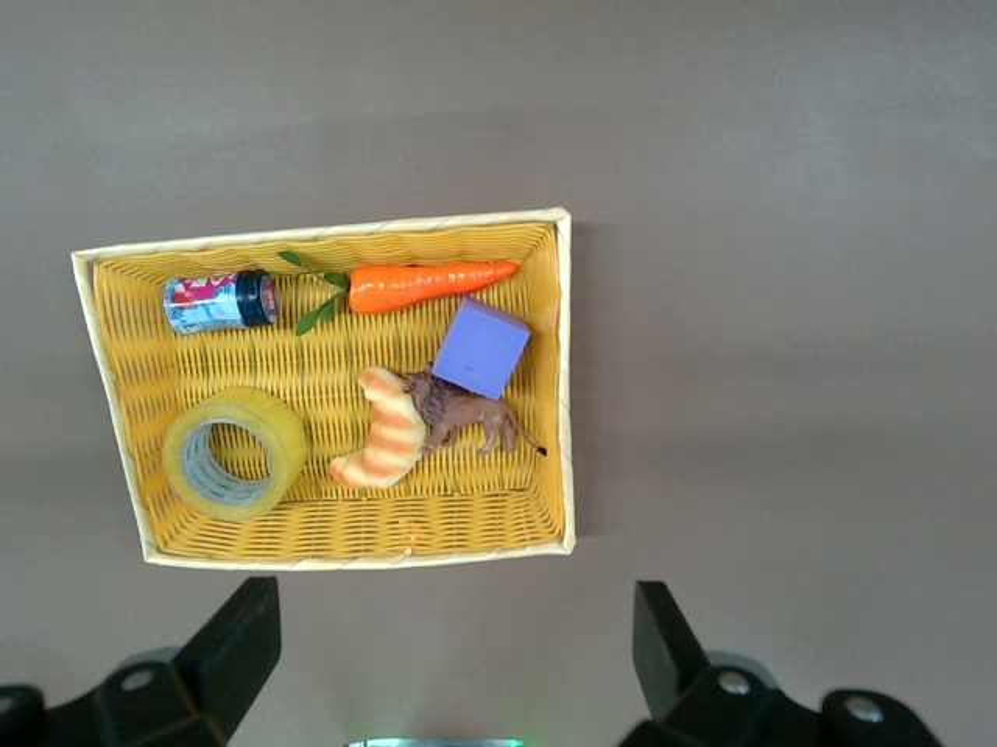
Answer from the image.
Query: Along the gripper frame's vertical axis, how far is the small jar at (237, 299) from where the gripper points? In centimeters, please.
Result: 8.4 cm up.
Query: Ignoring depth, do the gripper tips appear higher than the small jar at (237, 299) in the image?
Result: No.
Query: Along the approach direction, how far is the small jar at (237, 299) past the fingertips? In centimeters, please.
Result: Approximately 33.6 cm.
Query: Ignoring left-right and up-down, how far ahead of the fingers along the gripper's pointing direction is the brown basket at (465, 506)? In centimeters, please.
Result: Approximately 39.5 cm.
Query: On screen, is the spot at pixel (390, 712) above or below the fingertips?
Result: Below.
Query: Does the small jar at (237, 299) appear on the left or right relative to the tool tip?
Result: Left.
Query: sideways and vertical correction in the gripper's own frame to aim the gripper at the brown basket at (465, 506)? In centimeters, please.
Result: 2.1 cm left, then 11.0 cm down.
